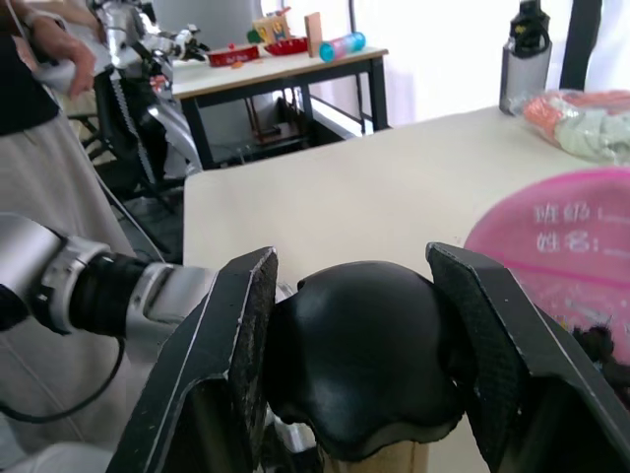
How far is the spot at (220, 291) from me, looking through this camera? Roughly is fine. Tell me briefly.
I'd say 3 in.
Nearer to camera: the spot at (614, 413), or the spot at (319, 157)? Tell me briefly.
The spot at (614, 413), I think.
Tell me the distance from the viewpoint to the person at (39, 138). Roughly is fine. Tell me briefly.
It's roughly 25 in from the lens.
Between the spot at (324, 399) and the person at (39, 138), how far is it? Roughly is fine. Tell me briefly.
I get 30 in.
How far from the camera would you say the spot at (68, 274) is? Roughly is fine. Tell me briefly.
Maybe 11 in.
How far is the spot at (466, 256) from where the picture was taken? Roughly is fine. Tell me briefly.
Maybe 3 in.
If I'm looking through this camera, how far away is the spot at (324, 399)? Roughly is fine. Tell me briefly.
3 in from the camera.
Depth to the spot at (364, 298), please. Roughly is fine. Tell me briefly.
Depth: 3 in.
